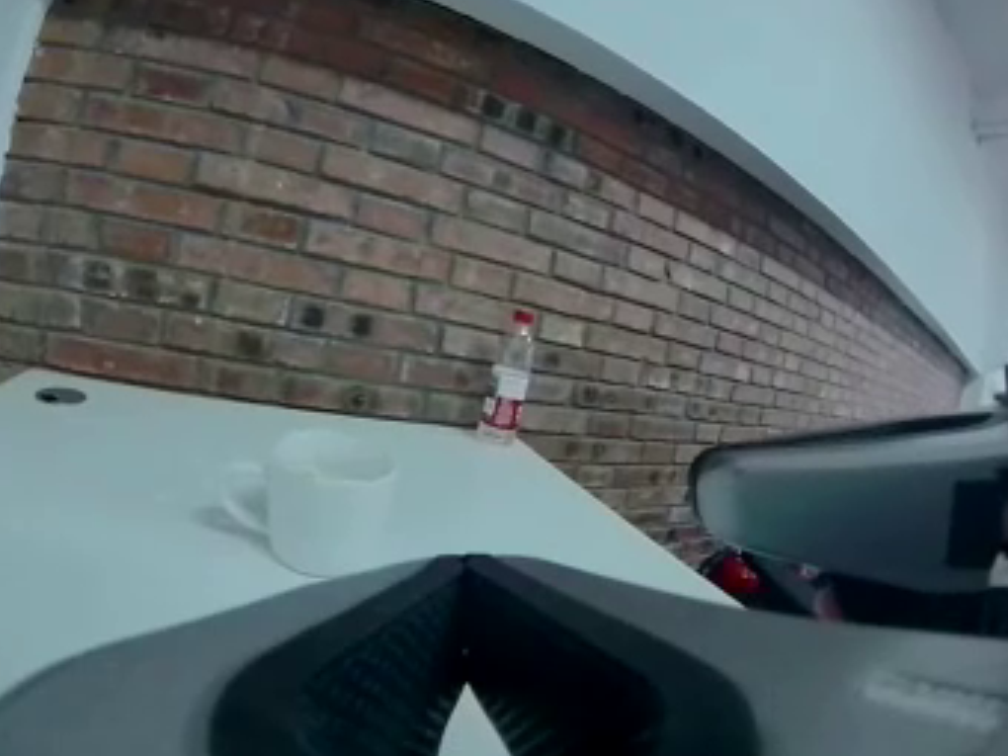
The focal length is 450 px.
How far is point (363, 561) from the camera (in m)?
0.33
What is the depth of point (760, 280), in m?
1.06
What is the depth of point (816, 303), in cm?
120.1
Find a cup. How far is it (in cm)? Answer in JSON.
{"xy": [330, 496], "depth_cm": 30.5}
